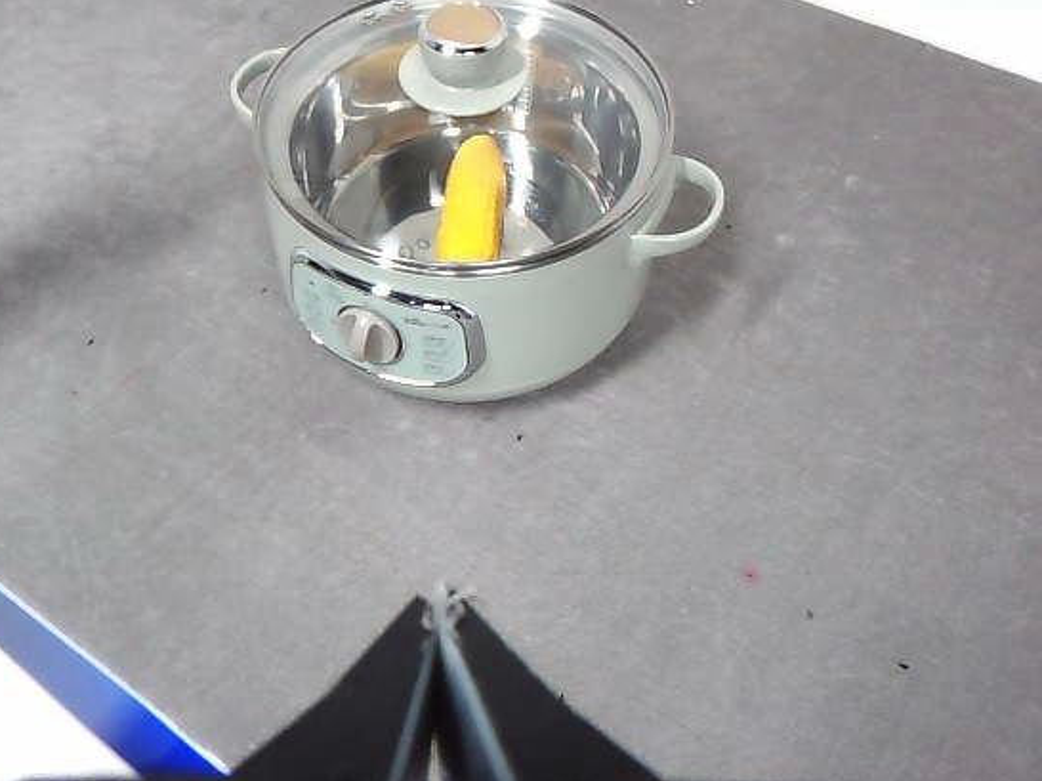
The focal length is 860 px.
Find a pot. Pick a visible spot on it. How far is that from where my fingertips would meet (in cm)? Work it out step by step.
Where the fingertips would meet: pixel (445, 616), depth ≈ 13.4 cm
Pot: pixel (527, 319), depth ≈ 46.9 cm
Ahead = object depth - fingertip depth = 46.9 - 13.4 = 33.5 cm
Right of the fingertips ≈ 4.4 cm
Down from the fingertips ≈ -9.7 cm
Total distance = √(ahead² + right² + down²) = √(33.5² + 4.4² + (-9.7)²) = 35.2 cm
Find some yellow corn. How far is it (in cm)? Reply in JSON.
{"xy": [470, 197], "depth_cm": 54.8}
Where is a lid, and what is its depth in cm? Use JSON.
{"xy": [464, 109], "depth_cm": 45.9}
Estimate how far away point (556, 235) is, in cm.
58.0
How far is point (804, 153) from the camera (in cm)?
66.3
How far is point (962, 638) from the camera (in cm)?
47.2
